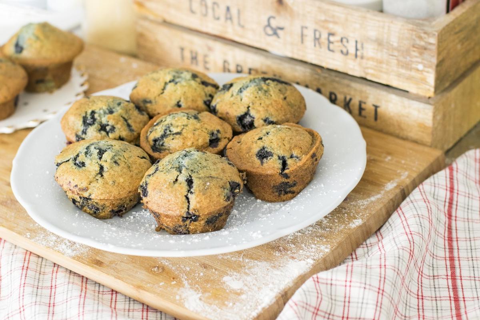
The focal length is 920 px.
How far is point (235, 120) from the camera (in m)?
0.740
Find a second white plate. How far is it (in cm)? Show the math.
Pixel: (244, 212)
Edge pixels: (23, 205), (361, 174)
Size in pixels = √((361 − 23)² + (205 − 174)²) = 339 px
Real size ≈ 25.6 cm
Depth = focal length × real size ÷ size in pixels = 920 × 25.6 ÷ 339 = 69.5 cm
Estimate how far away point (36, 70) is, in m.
0.884
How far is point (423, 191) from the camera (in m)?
0.718
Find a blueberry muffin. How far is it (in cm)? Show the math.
Pixel: (190, 191)
Edge pixels: (141, 199), (242, 183)
Size in pixels = √((242 − 141)² + (199 − 183)²) = 102 px
Real size ≈ 7.3 cm
Depth = focal length × real size ÷ size in pixels = 920 × 7.3 ÷ 102 = 65.8 cm
